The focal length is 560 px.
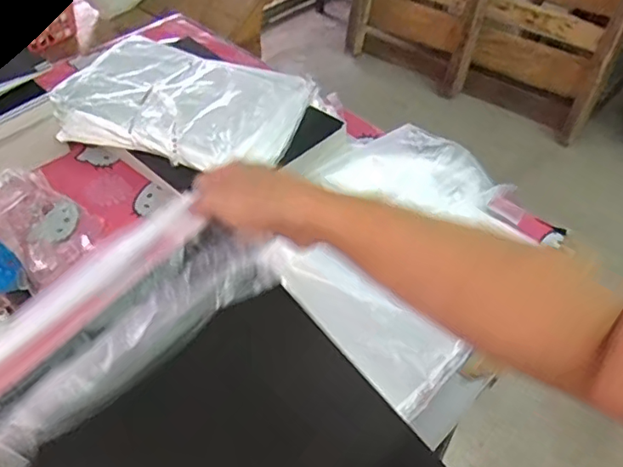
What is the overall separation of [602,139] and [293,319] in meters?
1.84

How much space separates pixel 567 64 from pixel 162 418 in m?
1.88

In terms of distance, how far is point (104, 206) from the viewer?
0.77m

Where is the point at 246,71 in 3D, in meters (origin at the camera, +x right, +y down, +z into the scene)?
(-0.101, -0.250, 0.856)

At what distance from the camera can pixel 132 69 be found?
853 mm

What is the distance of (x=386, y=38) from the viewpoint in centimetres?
213.2

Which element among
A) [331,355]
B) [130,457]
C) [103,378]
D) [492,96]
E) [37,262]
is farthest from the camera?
[492,96]

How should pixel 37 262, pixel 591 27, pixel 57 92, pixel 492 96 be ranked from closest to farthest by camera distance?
pixel 37 262 < pixel 57 92 < pixel 591 27 < pixel 492 96

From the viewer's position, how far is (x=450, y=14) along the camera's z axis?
1.99 m

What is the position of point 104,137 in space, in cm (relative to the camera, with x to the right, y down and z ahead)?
(-29.0, -13.5, 78.0)

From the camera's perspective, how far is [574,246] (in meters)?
0.72

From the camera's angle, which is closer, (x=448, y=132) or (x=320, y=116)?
(x=320, y=116)

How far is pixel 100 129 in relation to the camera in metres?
0.78

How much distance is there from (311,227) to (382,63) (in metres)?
1.93

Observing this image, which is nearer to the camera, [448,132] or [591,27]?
[591,27]

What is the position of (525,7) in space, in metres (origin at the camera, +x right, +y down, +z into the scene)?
(0.699, -0.738, 1.815)

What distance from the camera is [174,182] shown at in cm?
74.2

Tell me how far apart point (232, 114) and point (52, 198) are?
0.26 m

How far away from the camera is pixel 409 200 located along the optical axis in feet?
2.47

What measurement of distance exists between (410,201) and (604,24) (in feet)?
4.55

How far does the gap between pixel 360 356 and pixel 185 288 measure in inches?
10.69

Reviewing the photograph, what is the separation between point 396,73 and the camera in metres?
2.18

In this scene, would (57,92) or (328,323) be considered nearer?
(328,323)
